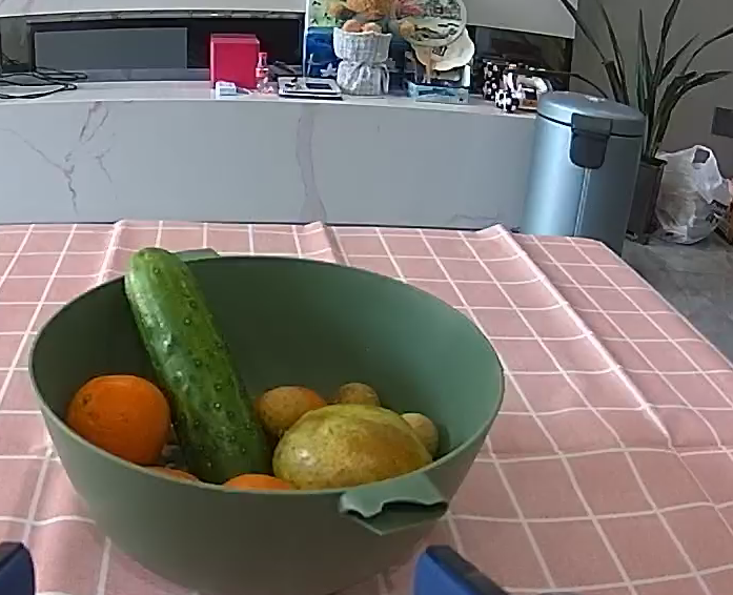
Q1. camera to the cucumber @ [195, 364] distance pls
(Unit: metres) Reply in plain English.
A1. The z-distance from the camera to the cucumber @ [195, 364] is 0.327 m.

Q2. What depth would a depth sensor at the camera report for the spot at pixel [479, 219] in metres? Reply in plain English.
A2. The range from the camera to the spot at pixel [479, 219] is 1.969 m.

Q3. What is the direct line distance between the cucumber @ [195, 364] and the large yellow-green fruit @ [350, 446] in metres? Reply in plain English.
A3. Taking depth into account, the cucumber @ [195, 364] and the large yellow-green fruit @ [350, 446] are 0.078 m apart.

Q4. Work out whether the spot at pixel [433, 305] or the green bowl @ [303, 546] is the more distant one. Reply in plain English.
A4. Of the spot at pixel [433, 305] and the green bowl @ [303, 546], the more distant from the viewpoint is the spot at pixel [433, 305].

